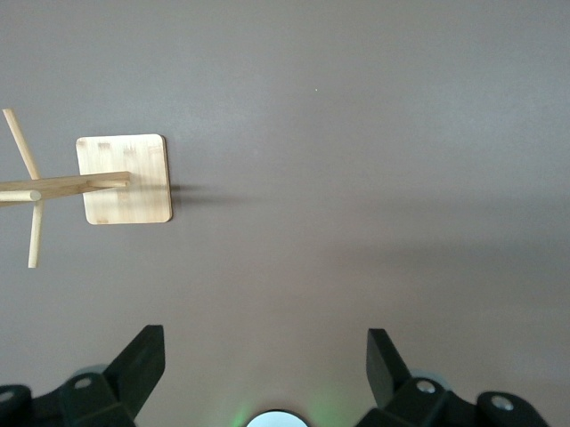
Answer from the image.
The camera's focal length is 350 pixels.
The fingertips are 476 mm off the tabletop.
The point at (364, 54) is 0 mm above the tabletop.
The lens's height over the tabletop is 626 mm.
